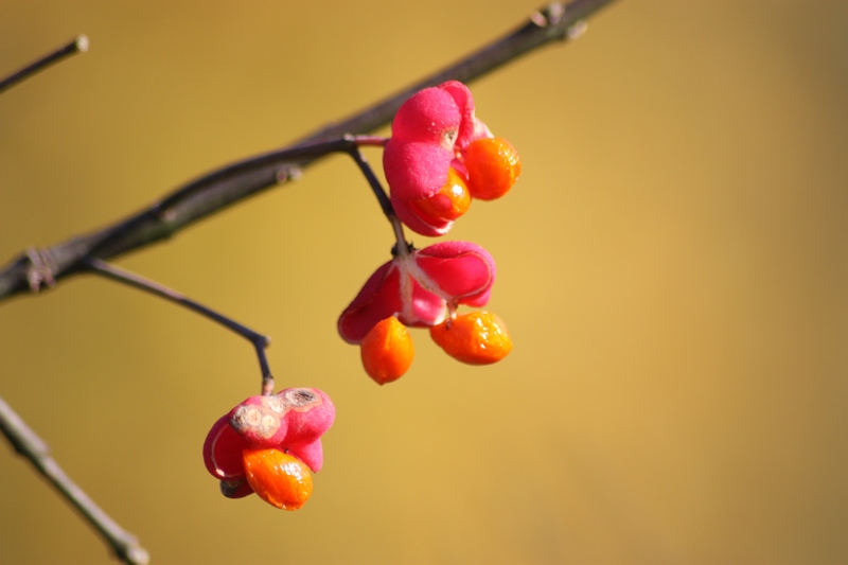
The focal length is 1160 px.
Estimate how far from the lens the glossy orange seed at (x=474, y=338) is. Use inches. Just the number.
3.6
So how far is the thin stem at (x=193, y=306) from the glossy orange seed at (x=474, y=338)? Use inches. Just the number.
1.1
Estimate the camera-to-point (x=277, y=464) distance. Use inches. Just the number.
3.6
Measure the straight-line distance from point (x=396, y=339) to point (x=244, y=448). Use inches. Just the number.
0.6
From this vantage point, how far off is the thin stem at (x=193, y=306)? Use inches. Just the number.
4.1
